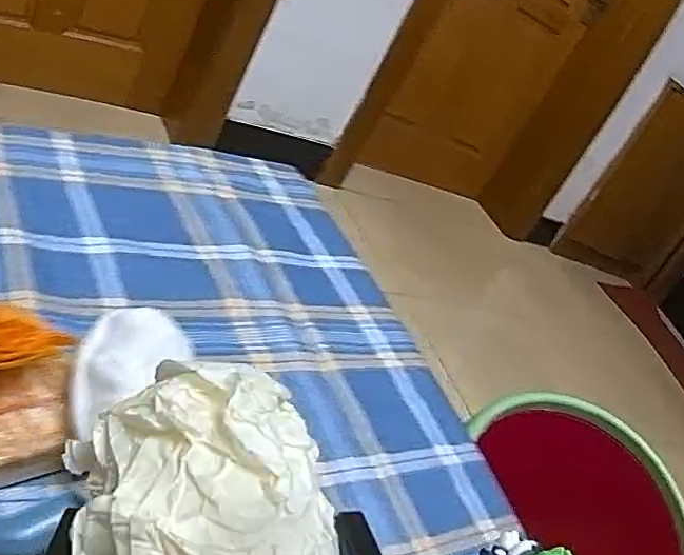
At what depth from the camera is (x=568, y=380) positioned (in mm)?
1826

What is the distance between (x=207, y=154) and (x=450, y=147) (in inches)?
78.55

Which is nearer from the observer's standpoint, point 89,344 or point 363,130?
point 89,344

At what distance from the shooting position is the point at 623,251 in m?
2.836

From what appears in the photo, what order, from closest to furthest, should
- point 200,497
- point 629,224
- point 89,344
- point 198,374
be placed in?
point 200,497 < point 198,374 < point 89,344 < point 629,224

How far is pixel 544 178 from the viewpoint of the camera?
7.810ft

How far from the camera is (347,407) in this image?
12.92 inches

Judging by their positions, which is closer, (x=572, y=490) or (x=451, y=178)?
(x=572, y=490)

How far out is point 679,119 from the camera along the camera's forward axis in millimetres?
2352

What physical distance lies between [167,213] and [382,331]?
149 mm

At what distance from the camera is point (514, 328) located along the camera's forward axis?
189.3 centimetres

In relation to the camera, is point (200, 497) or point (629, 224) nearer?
point (200, 497)

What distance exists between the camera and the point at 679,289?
2.914 meters

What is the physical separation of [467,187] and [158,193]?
2.248 meters

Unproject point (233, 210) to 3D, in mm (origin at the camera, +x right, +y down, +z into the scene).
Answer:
(-70, -45, 423)

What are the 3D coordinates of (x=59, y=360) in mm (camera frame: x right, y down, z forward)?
(-109, 31, 233)

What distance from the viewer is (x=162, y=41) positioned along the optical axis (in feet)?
5.564

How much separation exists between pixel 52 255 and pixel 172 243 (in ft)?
0.247

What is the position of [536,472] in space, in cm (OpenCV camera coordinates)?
(17.0, 15.8, 51.6)

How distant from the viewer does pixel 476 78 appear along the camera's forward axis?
219.3 centimetres

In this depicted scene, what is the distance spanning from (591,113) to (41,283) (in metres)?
2.298

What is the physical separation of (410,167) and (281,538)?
231.3 cm

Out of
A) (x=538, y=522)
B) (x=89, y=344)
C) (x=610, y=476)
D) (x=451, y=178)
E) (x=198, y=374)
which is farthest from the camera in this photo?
(x=451, y=178)
